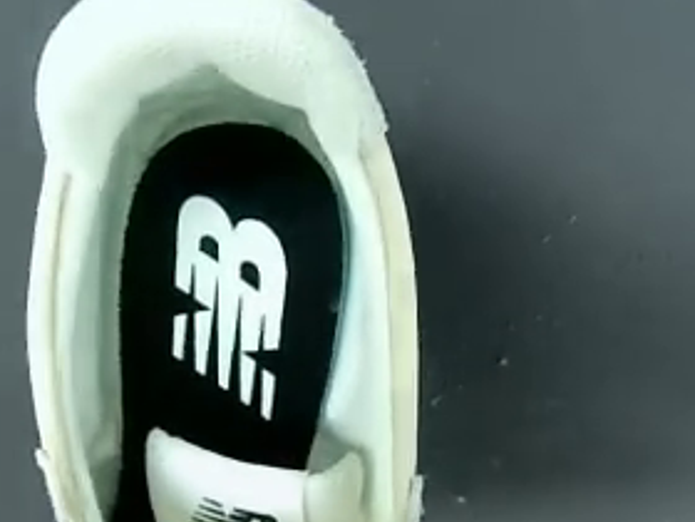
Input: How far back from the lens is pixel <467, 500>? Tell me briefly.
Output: The camera sees pixel <467, 500> at a depth of 19.9 centimetres.
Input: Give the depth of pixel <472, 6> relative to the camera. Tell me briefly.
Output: Pixel <472, 6> has a depth from the camera of 18.0 centimetres.
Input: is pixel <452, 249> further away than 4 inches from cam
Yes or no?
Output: yes
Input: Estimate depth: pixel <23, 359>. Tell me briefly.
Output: The z-distance from the camera to pixel <23, 359> is 16.7 centimetres.
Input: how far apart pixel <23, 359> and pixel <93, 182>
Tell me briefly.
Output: In the real scene, pixel <23, 359> and pixel <93, 182> are separated by 11.9 centimetres, point to point.
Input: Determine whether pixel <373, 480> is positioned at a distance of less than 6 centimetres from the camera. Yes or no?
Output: no
